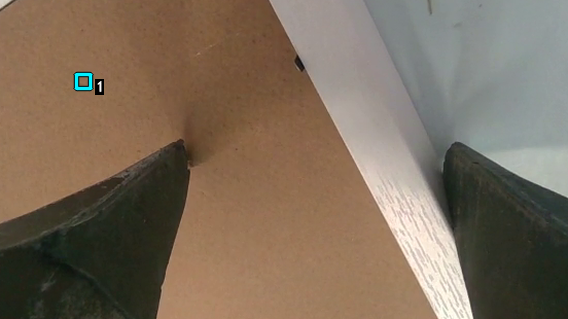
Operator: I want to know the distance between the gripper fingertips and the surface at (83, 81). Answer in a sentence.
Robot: It measures 8.5 cm.
